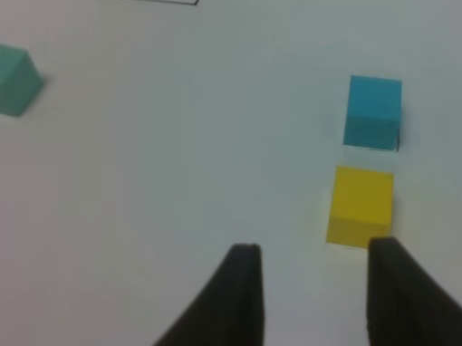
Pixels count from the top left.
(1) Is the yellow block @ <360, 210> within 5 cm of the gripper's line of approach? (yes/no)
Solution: no
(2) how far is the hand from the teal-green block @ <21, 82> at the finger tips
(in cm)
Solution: approx. 41.0 cm
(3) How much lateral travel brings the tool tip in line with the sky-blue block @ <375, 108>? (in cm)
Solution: right 6.3 cm
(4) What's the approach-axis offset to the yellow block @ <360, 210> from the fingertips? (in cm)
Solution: approx. 21.5 cm
